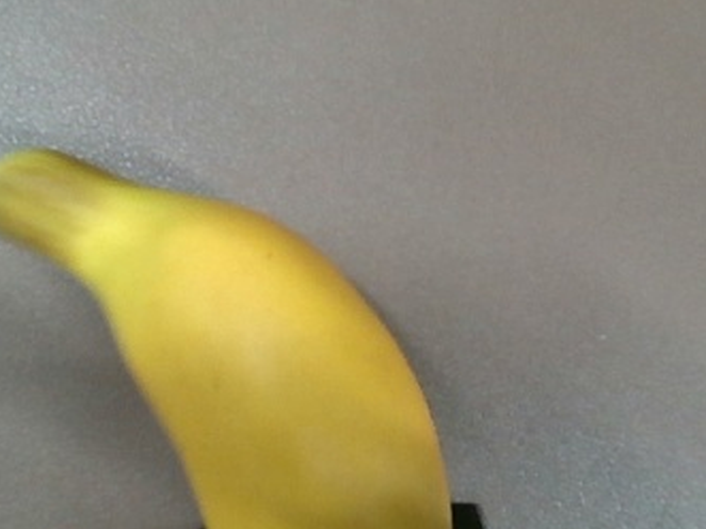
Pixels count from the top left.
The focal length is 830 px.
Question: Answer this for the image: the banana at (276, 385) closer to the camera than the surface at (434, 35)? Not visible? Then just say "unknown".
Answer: yes

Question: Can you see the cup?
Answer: no

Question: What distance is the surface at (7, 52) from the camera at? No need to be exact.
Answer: ~16 centimetres

